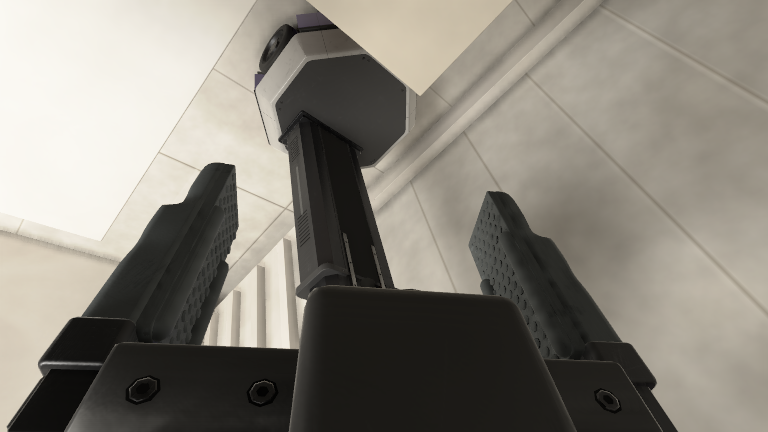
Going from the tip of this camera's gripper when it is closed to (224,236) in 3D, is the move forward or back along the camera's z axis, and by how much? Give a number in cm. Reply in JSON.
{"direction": "back", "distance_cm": 2.4}

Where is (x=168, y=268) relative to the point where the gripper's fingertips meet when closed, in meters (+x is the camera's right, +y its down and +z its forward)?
(-0.044, 0.016, -0.062)

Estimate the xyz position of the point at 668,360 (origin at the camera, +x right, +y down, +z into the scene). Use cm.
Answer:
(60.5, 30.7, 84.8)

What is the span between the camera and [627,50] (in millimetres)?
1193

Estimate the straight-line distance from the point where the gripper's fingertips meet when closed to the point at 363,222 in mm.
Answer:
870

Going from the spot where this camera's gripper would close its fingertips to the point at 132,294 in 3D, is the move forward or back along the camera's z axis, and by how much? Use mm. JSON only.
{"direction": "back", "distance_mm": 71}

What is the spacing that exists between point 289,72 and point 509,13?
0.802m

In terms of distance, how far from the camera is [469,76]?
4.968 feet

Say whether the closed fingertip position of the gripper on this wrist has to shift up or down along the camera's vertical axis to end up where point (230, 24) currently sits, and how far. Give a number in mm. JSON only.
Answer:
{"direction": "up", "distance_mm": 194}

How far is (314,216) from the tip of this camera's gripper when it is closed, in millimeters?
777

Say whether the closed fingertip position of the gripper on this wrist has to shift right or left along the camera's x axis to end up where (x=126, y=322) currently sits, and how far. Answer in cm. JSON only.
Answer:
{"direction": "left", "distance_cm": 4.3}

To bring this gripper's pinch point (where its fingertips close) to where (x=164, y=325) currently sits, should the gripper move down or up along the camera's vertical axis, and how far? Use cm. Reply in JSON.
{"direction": "down", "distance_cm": 2.6}

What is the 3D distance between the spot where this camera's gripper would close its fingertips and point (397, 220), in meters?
1.509

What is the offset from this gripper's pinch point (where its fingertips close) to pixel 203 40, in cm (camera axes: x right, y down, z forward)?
(-17.9, -17.9, 25.7)

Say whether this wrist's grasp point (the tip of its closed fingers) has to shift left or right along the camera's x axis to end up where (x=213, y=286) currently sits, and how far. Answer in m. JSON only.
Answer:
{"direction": "left", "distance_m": 0.044}

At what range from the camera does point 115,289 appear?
0.288ft

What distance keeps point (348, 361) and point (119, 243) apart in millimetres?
2017

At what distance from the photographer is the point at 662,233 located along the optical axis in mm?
945

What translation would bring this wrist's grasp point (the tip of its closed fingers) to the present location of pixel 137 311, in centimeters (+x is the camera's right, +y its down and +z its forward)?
(-4.3, 2.3, -7.4)

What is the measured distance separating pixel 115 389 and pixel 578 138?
1.326 metres
